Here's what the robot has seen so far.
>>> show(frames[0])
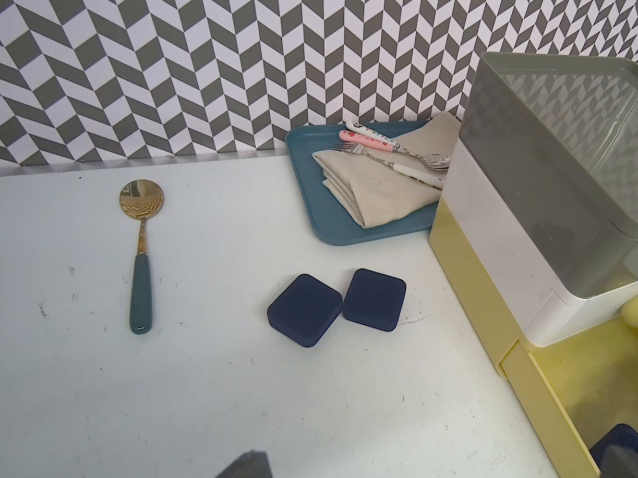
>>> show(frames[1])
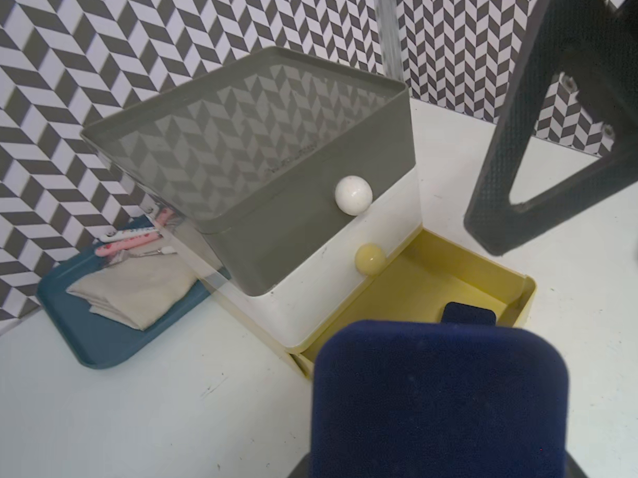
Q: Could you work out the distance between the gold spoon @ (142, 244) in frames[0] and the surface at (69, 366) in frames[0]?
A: 0.124 m
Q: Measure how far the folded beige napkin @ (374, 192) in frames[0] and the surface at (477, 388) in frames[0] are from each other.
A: 0.251 m
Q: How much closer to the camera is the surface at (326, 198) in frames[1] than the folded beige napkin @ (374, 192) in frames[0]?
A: 0.160 m
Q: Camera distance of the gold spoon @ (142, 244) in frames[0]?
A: 0.439 m
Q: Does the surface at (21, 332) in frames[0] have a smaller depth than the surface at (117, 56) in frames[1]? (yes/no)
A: yes
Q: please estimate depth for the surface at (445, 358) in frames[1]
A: 0.071 m
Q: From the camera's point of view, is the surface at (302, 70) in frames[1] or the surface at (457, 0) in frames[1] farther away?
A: the surface at (457, 0) in frames[1]
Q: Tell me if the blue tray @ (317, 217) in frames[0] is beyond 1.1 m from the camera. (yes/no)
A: no
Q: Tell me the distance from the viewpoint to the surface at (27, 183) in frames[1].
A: 0.556 m
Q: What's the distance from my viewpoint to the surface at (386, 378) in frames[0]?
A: 0.333 m
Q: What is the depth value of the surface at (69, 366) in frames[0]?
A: 0.362 m
